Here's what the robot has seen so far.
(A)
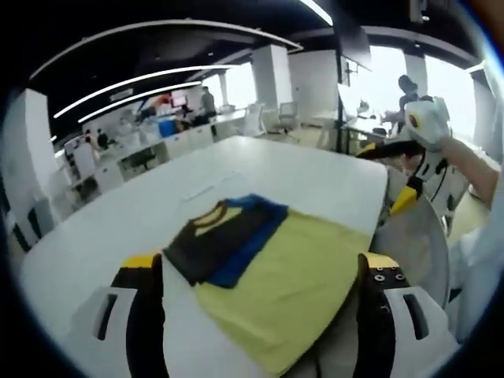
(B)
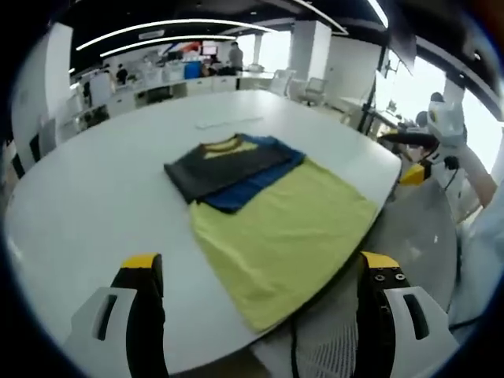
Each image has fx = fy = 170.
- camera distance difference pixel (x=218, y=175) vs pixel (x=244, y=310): 0.187m
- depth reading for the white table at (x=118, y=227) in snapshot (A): 0.454m
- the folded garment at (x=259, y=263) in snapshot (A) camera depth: 0.330m
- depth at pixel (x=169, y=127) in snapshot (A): 2.180m
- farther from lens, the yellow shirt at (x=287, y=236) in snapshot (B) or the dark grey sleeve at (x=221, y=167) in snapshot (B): the dark grey sleeve
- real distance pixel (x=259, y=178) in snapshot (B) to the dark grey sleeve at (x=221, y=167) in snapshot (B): 0.093m
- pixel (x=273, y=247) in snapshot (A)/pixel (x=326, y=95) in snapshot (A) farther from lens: pixel (x=326, y=95) in snapshot (A)
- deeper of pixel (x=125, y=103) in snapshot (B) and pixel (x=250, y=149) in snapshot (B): pixel (x=125, y=103) in snapshot (B)
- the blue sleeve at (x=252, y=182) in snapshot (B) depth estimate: 0.352m
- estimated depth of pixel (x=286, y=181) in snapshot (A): 0.630m
